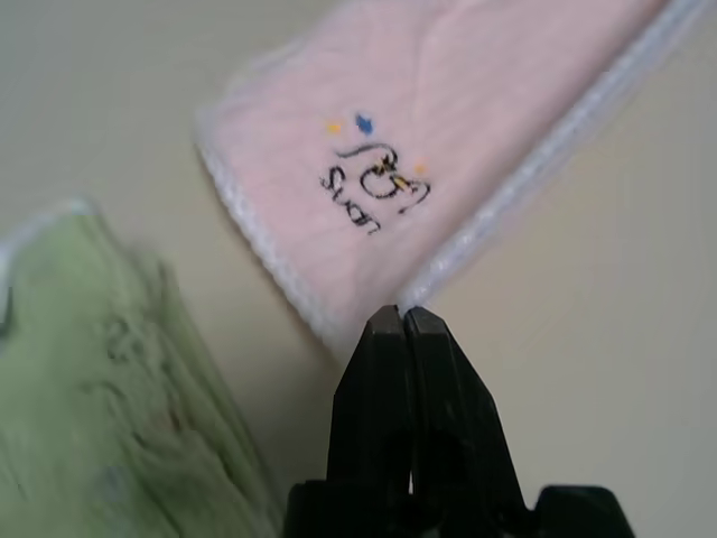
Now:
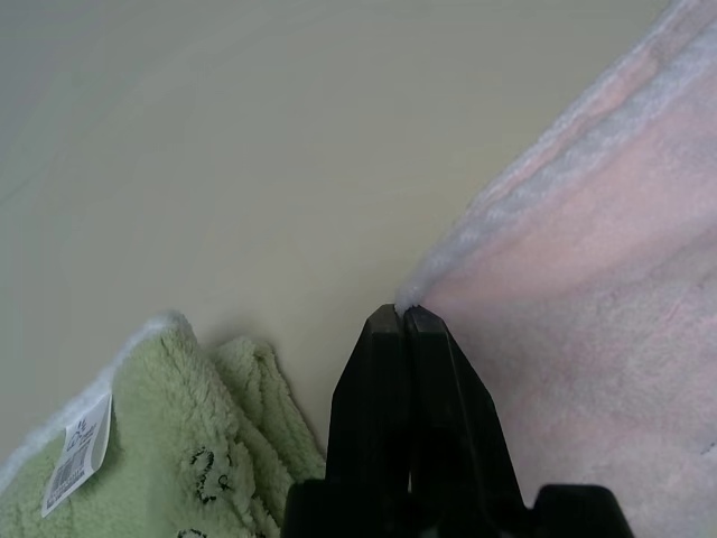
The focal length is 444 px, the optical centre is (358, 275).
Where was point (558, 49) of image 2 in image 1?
hidden
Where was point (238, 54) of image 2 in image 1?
out of view
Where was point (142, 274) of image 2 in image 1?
[20, 191]
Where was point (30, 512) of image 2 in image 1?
out of view
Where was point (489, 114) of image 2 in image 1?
hidden
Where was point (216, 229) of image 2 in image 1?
[117, 160]
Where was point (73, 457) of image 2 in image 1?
out of view
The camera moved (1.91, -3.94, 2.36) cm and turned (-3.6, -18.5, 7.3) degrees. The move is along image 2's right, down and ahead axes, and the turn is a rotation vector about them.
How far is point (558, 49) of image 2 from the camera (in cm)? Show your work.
Match in image 1: hidden, so can't triangulate
Depth ≈ 20.7 cm
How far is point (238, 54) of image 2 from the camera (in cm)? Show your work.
Match in image 1: out of view, so can't triangulate
Depth ≈ 28.5 cm
